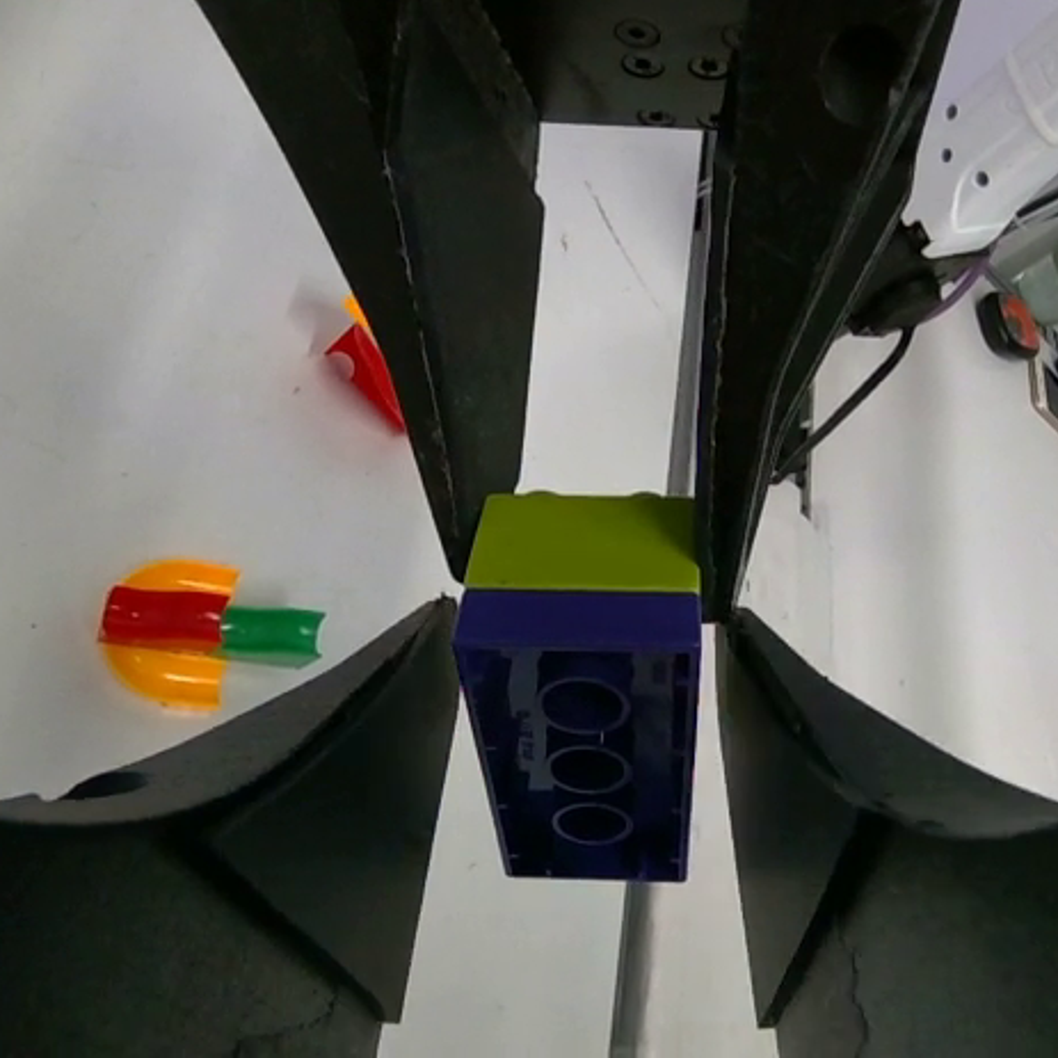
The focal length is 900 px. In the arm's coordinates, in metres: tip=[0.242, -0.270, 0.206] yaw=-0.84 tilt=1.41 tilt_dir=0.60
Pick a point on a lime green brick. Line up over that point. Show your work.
Lime green brick: at (540, 542)
Going straight down, the gripper lands at: (585, 621)
Error right in the image ≈ -0.022 m
Error up in the image ≈ 0.001 m
Image right, in the arm's axes = (cos(yaw), sin(yaw)) = (cos(-0.84), sin(-0.84)) = (0.667, -0.745)
Image up, in the arm's axes = (-sin(yaw), cos(yaw)) = (0.745, 0.667)
Move = error right × image right + error up × image up = -0.022 × (0.667, -0.745) + 0.001 × (0.745, 0.667) = (-0.014, 0.017) m
New position = tip + move = (0.242, -0.270) + (-0.014, 0.017) = (0.228, -0.253) m
Distance to move = √((-0.014)² + 0.017²) = 0.022 m
Already lined up (within 0.02 m)? 0.022 ≥ 0.02, so no
